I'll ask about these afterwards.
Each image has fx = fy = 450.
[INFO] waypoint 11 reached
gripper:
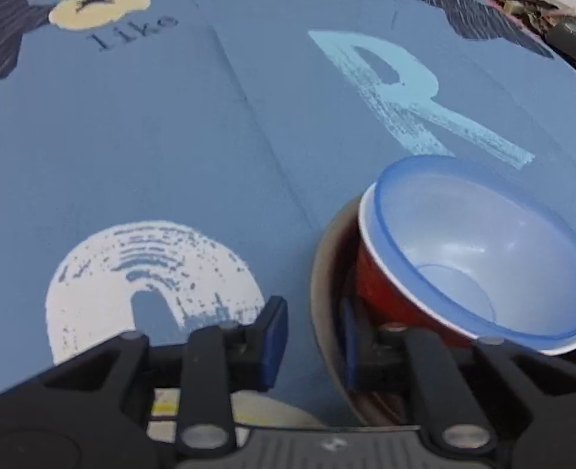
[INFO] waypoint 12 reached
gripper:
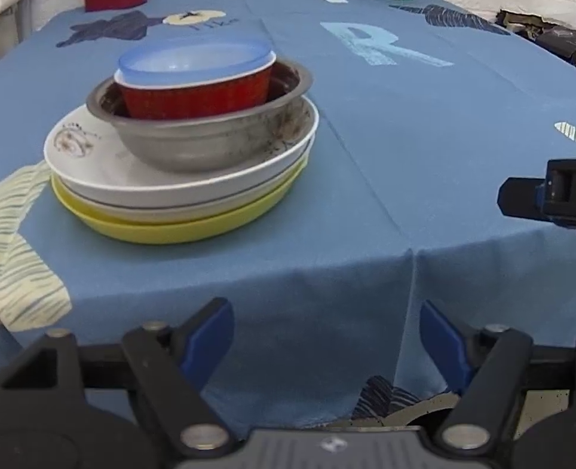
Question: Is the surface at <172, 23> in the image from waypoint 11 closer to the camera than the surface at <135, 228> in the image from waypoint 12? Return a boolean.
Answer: False

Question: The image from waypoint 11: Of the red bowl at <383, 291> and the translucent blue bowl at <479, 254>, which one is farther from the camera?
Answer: The translucent blue bowl

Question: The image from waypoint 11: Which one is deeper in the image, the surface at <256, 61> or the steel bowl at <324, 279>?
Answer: The surface at <256, 61>

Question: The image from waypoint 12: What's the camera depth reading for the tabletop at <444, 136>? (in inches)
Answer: 13.7 in

